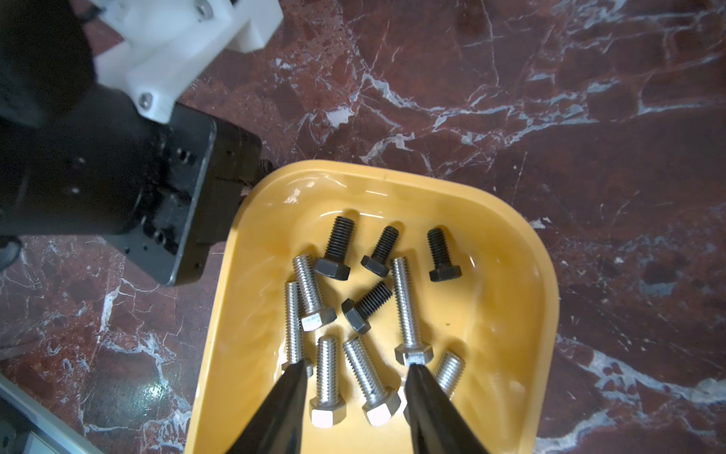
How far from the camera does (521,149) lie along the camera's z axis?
0.180 meters

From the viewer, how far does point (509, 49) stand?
183 mm

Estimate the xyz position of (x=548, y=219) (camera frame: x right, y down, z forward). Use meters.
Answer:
(0.123, -0.005, 0.175)

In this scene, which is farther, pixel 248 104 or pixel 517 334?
pixel 248 104

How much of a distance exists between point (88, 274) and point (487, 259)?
350mm

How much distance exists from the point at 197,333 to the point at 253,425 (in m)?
0.192

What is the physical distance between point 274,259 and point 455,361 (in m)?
0.137

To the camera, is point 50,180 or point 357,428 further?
point 357,428

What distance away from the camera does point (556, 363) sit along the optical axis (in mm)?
171

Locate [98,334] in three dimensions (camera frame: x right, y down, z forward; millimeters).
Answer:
(-248, 94, 231)

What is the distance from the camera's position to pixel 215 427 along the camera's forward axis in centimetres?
15.1

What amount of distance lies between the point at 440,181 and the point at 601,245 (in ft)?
0.425

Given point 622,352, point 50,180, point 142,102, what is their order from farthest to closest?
point 622,352 → point 142,102 → point 50,180

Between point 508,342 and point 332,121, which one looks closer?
point 508,342

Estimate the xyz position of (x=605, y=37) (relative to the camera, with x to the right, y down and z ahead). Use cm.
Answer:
(15.8, -11.6, 17.4)

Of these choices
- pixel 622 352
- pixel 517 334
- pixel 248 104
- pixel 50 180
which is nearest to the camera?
pixel 50 180

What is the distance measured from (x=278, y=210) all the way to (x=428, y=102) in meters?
0.130

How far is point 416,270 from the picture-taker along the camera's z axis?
185mm

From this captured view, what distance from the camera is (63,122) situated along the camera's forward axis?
0.244ft

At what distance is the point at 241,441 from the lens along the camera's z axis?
0.059m

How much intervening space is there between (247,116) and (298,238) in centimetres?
10.9

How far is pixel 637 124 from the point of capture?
0.169 metres

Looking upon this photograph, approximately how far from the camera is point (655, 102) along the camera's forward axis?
16.8 cm
